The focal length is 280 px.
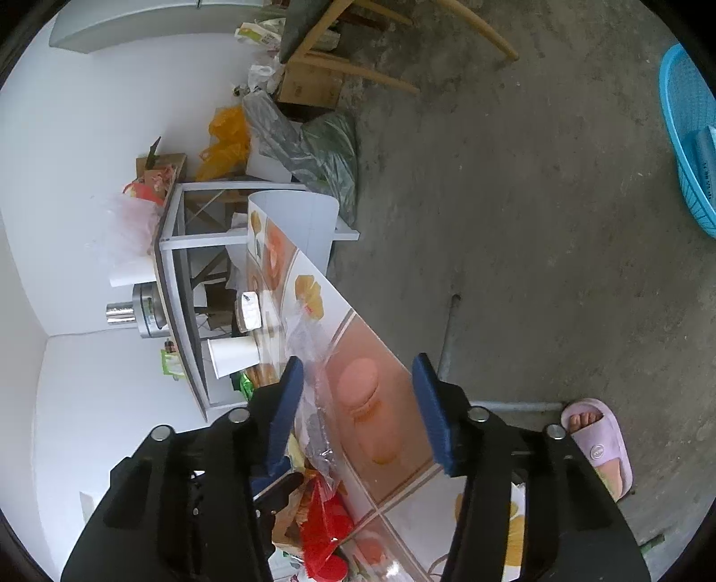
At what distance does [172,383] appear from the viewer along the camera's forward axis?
1.905 meters

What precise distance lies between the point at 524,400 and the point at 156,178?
6.208ft

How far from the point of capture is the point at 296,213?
0.483m

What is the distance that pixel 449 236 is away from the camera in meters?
0.663

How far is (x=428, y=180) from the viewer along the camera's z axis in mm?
690

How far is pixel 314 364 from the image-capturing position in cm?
19.0

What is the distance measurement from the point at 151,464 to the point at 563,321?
0.587 meters

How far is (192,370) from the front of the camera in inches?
43.14

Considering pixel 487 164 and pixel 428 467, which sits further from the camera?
pixel 487 164

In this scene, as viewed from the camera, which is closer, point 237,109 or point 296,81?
point 296,81

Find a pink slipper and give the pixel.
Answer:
(595,443)

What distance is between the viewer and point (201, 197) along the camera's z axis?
4.410 ft

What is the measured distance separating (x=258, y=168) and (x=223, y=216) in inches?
20.31

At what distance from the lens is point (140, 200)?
0.654 m

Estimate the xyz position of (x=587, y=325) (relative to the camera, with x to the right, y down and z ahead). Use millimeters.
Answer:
(428, 54, 369)

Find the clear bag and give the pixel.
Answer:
(313, 358)

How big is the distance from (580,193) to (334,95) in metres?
1.116

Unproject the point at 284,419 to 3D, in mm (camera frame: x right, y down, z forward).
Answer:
(-24, 43, 86)

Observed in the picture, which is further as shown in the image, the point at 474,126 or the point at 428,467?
the point at 474,126
